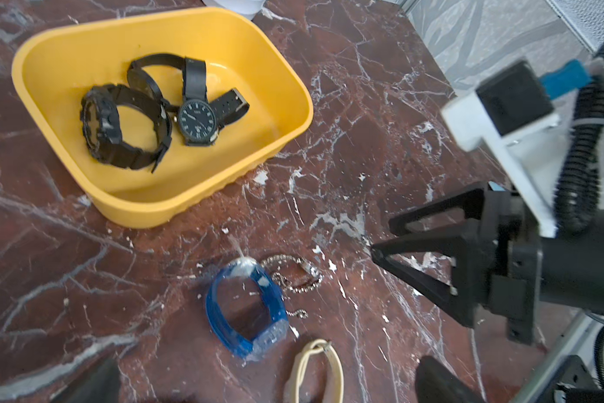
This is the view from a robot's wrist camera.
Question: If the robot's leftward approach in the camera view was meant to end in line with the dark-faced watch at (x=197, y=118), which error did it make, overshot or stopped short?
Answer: stopped short

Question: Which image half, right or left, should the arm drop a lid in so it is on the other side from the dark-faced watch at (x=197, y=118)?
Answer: right

